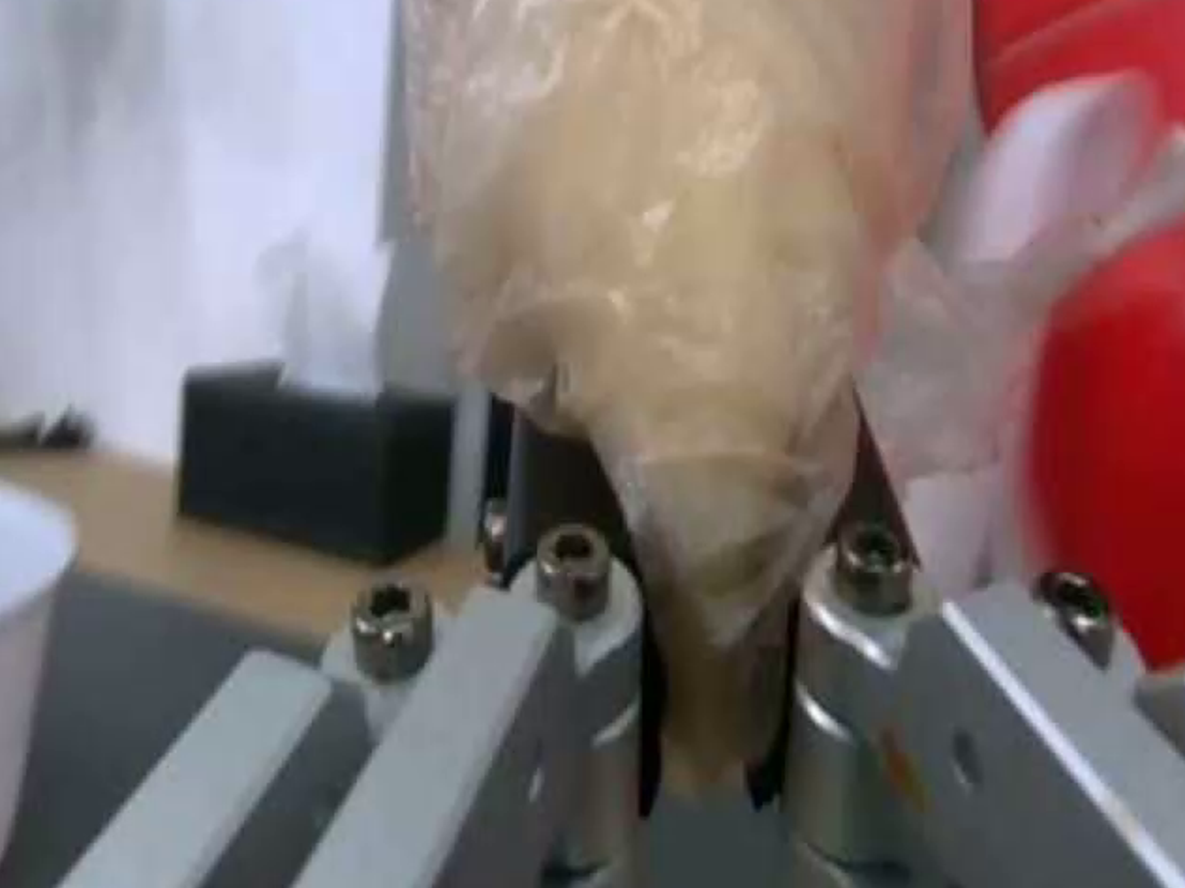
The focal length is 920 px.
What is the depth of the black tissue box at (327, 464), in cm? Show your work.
True size ~ 22.2 cm
Edges: (180, 433), (445, 489)
Size in the image = sqrt((445 - 180)**2 + (489 - 433)**2) = 271 px
Depth = focal length * true size / size in the image = 920 * 22.2 / 271 = 75.4 cm
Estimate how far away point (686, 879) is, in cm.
39.5
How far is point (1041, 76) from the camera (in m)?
0.190
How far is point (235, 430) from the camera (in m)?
0.745
